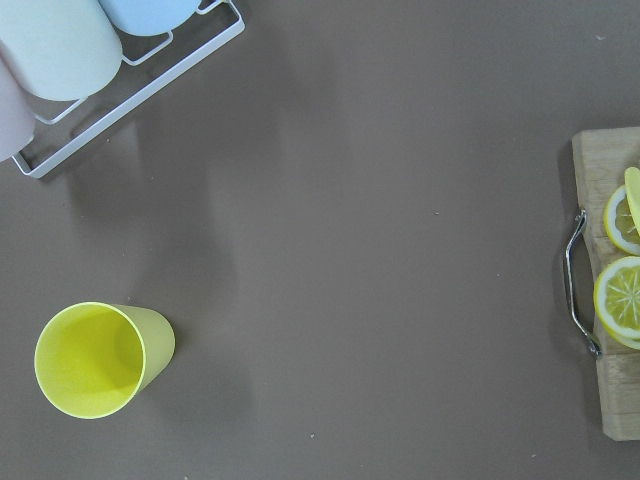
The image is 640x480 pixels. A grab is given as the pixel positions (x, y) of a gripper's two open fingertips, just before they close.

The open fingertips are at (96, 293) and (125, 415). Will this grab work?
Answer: Yes

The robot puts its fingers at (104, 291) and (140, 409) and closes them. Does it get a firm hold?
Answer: Yes

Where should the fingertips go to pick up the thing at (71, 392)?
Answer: [[92, 293], [127, 415]]

